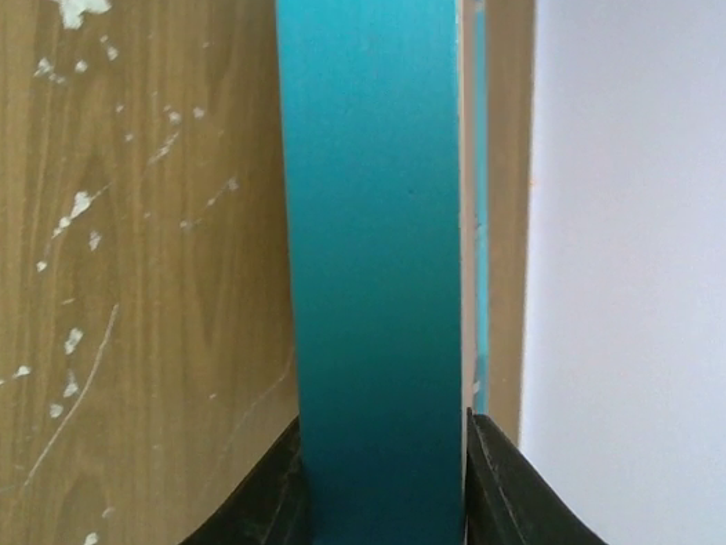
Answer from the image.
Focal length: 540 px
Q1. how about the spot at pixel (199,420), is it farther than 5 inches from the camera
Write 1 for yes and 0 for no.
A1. 1

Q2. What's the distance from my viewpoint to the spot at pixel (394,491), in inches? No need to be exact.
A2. 3 inches

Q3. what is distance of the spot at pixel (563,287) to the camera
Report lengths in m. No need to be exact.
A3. 0.58 meters

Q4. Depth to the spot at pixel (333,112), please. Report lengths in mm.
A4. 66 millimeters

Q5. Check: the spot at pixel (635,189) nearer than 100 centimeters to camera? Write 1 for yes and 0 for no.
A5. 1

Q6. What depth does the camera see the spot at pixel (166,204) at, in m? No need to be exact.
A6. 0.30 meters

